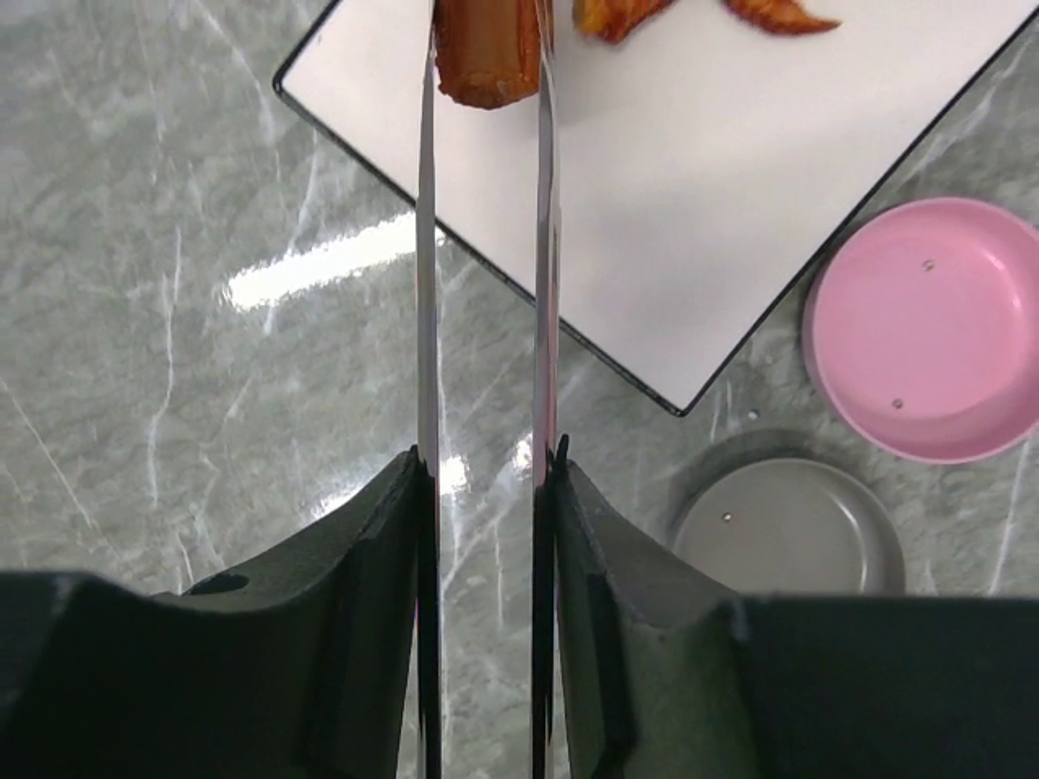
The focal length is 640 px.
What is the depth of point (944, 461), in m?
0.264
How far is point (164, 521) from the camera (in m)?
0.307
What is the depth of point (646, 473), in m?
0.308
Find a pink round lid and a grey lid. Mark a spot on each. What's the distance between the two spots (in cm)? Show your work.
Pink round lid: at (921, 320), depth ≈ 28.7 cm
Grey lid: at (781, 526), depth ≈ 30.9 cm
Gap across the image ≈ 11.3 cm
Depth gap = 30.9 - 28.7 = 2.2 cm
Straight-line distance = √(gap across the image² + depth gap²) = √(11.3² + 2.2²) = 11.5 cm
